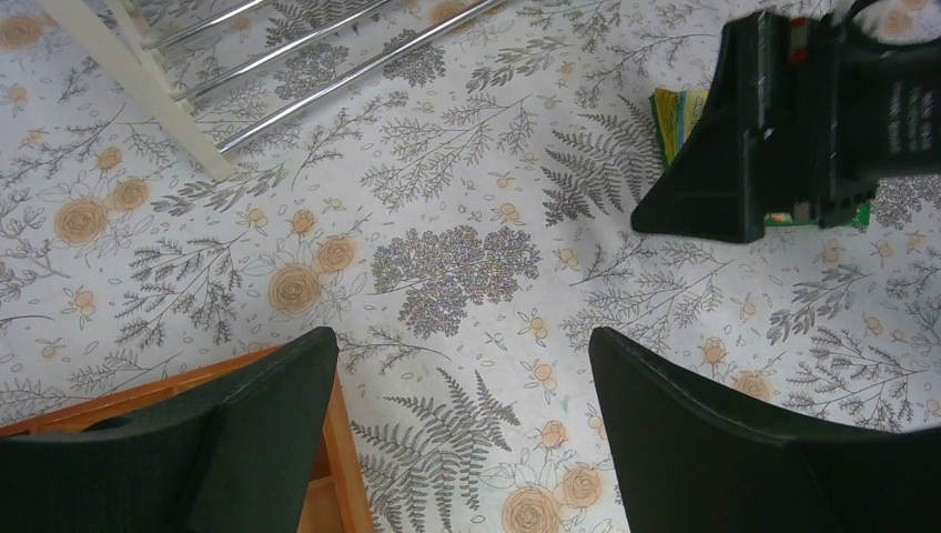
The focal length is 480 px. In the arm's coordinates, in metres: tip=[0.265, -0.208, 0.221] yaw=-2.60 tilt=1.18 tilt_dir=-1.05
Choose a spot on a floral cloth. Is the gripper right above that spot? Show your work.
Floral cloth: at (413, 224)
Going straight down, the gripper lands at: (455, 385)
Error right in the image ≈ -0.036 m
Error up in the image ≈ 0.124 m
Image right, in the arm's axes = (cos(yaw), sin(yaw)) = (cos(-2.60), sin(-2.60)) = (-0.857, -0.516)
Image up, in the arm's axes = (-sin(yaw), cos(yaw)) = (0.516, -0.857)
Move = error right × image right + error up × image up = -0.036 × (-0.857, -0.516) + 0.124 × (0.516, -0.857) = (0.095, -0.088) m
Goal = tip + move = (0.265, -0.208) + (0.095, -0.088) = (0.360, -0.296) m
Distance to move = √(0.095² + (-0.088)²) = 0.129 m
Lined up (within 0.02 m)? 0.129 ≥ 0.02, so no
